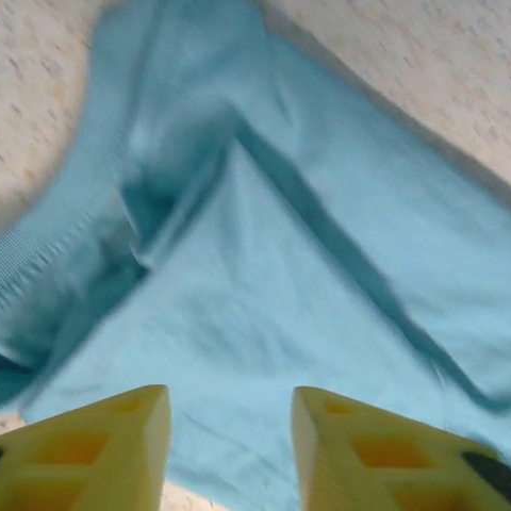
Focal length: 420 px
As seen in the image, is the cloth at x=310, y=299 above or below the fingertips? above
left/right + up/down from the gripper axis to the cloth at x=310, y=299 right by 3.4 cm, down by 2.7 cm
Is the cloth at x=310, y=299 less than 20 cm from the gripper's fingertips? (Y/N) Y
